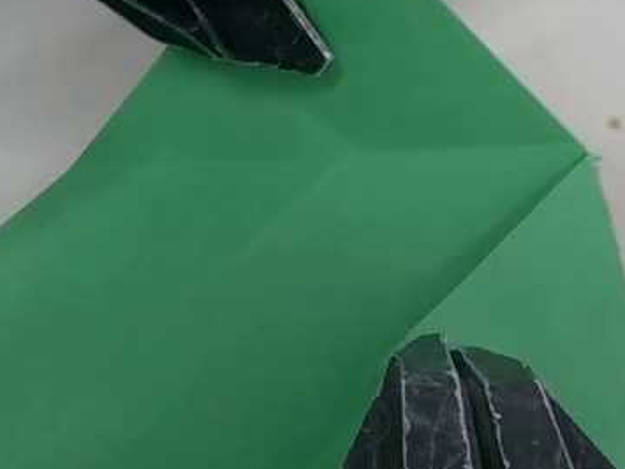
is the surface at column 543, row 438 nearer to camera compared to the surface at column 421, row 198
Answer:
Yes
Find the distance between the surface at column 67, row 387 and the surface at column 543, row 438. Use millimeters. No need to be exact. Use a full sentence.
Answer:
Measured in 3D, the distance from the surface at column 67, row 387 to the surface at column 543, row 438 is 79 mm.
Report the depth value at the surface at column 41, row 270. Use millimeters. No need to be exact. Use a full sentence.
Answer:
The z-distance from the camera to the surface at column 41, row 270 is 129 mm.
i need the depth for the surface at column 159, row 231
Use millimeters. No need to be exact. Use a full sentence.
Answer:
The camera depth at the surface at column 159, row 231 is 130 mm.
Measure how far the surface at column 104, row 399 and the surface at column 402, row 325 are from each other. Use millimeters. No need to be exact. Use a full sentence.
Answer:
The surface at column 104, row 399 and the surface at column 402, row 325 sit about 49 mm from each other.
Looking at this photo, what's the depth of the surface at column 104, row 399? Use millimeters. No need to be exact. Use a full sentence.
Answer:
The range from the camera to the surface at column 104, row 399 is 112 mm.
So how far away from us is the surface at column 67, row 387 in this picture? Use millimeters. No need to be exact. Use a full sentence.
Answer:
Measured from the camera, the surface at column 67, row 387 is 114 mm away.
